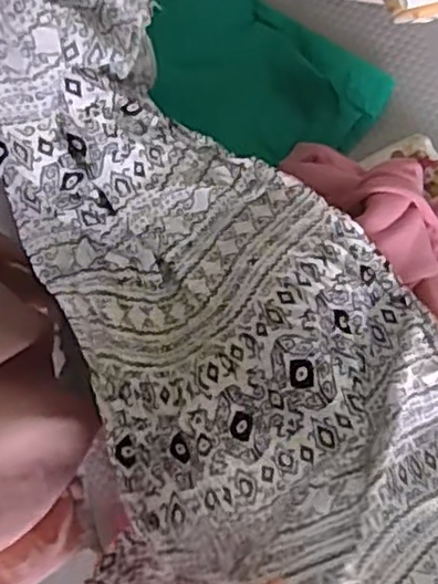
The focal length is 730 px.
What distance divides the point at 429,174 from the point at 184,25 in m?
0.314

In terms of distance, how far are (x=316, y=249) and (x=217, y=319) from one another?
3.54 inches

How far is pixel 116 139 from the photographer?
0.499m

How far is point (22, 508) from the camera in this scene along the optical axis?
0.603 meters

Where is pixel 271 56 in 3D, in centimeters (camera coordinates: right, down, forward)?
(5.8, -26.0, 77.6)

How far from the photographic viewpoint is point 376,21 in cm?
79.5

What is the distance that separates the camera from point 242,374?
0.540 metres

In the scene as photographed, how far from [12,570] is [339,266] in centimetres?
33.4

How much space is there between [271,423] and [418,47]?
0.486 meters

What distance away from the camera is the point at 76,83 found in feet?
1.500

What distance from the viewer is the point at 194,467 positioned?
1.749ft

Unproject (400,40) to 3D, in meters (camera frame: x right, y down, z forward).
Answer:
(0.209, -0.287, 0.790)

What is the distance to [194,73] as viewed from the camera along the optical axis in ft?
2.584

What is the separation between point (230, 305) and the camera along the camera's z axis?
0.553m

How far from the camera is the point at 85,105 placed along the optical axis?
47.0cm

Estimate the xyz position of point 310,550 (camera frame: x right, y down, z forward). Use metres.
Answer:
(0.053, 0.141, 0.447)

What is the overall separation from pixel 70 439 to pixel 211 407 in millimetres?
204

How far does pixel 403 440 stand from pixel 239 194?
0.219m
